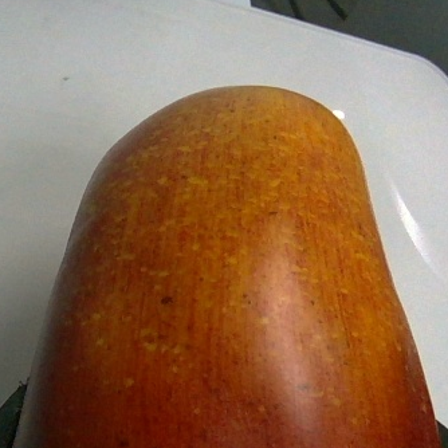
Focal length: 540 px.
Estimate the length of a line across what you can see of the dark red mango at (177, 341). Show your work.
True span ≈ 4.9 cm
Edges: (44, 341), (412, 341)
Apparent span = 412 − 44 = 368 px
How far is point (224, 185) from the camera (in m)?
0.069
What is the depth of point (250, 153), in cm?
7.2
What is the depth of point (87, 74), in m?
0.177
